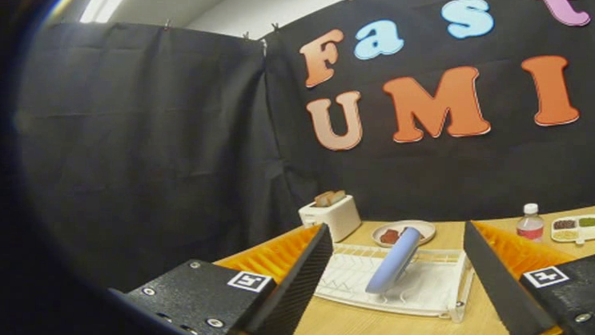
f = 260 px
(1) depth from camera for the point at (x=308, y=43)
[inches] Use a full sentence.
Solution: Looking through the camera, the point at (x=308, y=43) is about 44.1 in away.
(2) For the point at (x=213, y=58) and the point at (x=588, y=191), whose distance to the camera is larger? Use a full sentence.
Solution: Comparing how far the point at (x=213, y=58) and the point at (x=588, y=191) are from the camera, the farther is the point at (x=213, y=58).
(3) Is it the case that the point at (x=527, y=232) lies farther from the camera than the point at (x=344, y=86)?
Solution: No
